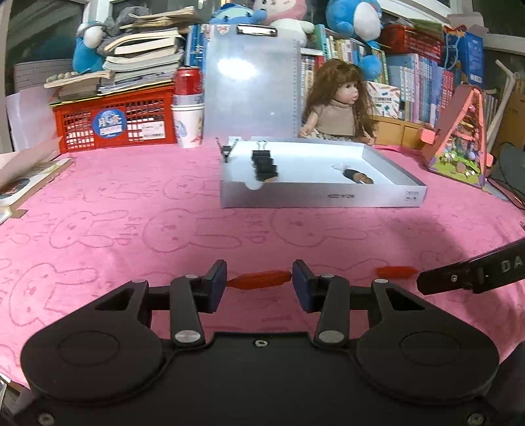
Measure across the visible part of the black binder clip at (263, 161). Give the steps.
True size ≈ 3.3 cm
Endpoints: (253, 164), (272, 159)
Apparent size = √((272 − 253)² + (164 − 159)²) = 20 px
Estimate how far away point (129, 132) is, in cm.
53.1
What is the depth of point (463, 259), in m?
0.21
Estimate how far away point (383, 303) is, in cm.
7.2
